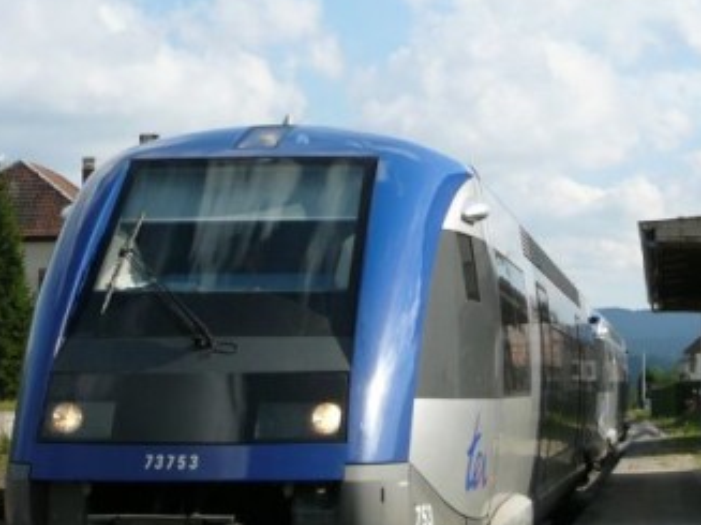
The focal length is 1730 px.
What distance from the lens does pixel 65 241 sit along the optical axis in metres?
9.24

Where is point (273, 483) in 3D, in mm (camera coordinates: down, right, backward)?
(1021, -356, -8000)

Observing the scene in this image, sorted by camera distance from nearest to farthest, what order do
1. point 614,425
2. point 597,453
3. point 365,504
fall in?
point 365,504 → point 597,453 → point 614,425

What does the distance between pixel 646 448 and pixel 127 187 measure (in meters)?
38.3

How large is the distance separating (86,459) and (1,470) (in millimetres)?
22844

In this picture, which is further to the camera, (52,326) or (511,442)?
(511,442)

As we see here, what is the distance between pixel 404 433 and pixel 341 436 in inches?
15.3

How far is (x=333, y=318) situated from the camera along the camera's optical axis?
8555mm

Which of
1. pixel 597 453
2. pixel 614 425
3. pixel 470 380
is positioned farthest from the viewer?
pixel 614 425

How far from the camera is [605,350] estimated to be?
27.3 meters

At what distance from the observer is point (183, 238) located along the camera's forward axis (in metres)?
9.12

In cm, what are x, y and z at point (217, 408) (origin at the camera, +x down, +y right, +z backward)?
(69, -62, -815)

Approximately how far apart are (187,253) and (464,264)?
1.66 metres

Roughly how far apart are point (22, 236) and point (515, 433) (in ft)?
212

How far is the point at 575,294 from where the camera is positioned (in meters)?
21.3

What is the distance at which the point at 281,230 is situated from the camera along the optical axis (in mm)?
9041

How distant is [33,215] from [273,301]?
7345cm

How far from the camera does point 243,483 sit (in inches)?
316

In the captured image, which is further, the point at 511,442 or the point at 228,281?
the point at 511,442

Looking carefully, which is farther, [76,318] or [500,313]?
[500,313]

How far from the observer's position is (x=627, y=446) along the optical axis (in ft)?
161

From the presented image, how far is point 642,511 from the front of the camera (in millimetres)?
21665

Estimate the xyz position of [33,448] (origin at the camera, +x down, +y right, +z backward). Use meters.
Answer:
(0.89, -1.51, -8.33)
